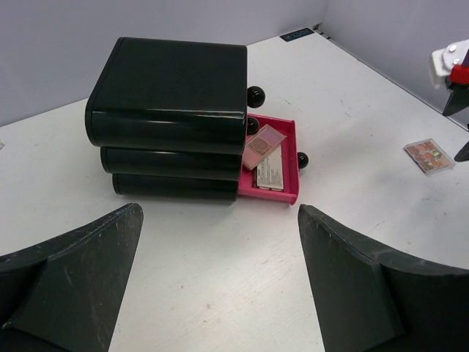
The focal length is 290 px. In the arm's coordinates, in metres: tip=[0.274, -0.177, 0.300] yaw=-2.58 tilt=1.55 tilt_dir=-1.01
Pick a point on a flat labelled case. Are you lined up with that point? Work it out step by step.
Flat labelled case: at (272, 170)
Going straight down, the gripper lands at: (211, 326)
Gap right in the picture ≈ 0.094 m
Gap up in the picture ≈ 0.239 m
Picture right, in the arm's axes = (cos(yaw), sin(yaw)) = (cos(-2.58), sin(-2.58)) = (-0.846, -0.533)
Picture up, in the arm's axes = (-sin(yaw), cos(yaw)) = (0.533, -0.846)
Move = gap right * picture right + gap up * picture up = 0.094 * (-0.846, -0.533) + 0.239 * (0.533, -0.846) = (0.048, -0.252) m
Target = tip + move = (0.274, -0.177) + (0.048, -0.252) = (0.322, -0.429) m
Distance to move = sqrt(0.048^2 + (-0.252)^2) = 0.257 m
Lined up (within 0.02 m)? 0.257 >= 0.02, so no
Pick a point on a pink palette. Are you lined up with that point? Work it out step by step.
Pink palette: at (265, 139)
Going straight down, the gripper lands at: (211, 326)
Gap right in the picture ≈ 0.084 m
Gap up in the picture ≈ 0.302 m
Picture right, in the arm's axes = (cos(yaw), sin(yaw)) = (cos(-2.58), sin(-2.58)) = (-0.846, -0.533)
Picture up, in the arm's axes = (-sin(yaw), cos(yaw)) = (0.533, -0.846)
Move = gap right * picture right + gap up * picture up = 0.084 * (-0.846, -0.533) + 0.302 * (0.533, -0.846) = (0.090, -0.300) m
Target = tip + move = (0.274, -0.177) + (0.090, -0.300) = (0.364, -0.477) m
Distance to move = sqrt(0.090^2 + (-0.300)^2) = 0.313 m
Lined up (within 0.02 m)? 0.313 >= 0.02, so no
